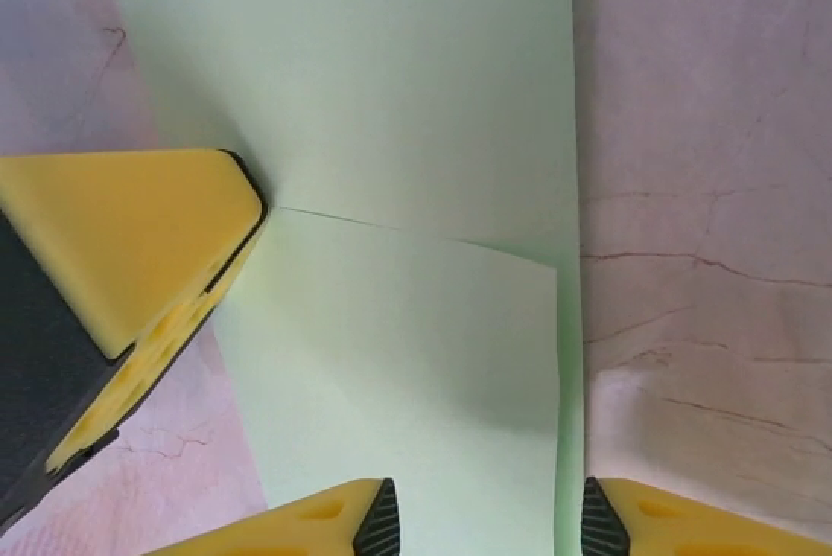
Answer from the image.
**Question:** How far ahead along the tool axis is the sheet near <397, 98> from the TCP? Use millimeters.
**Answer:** 31

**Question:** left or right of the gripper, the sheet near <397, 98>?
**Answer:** left

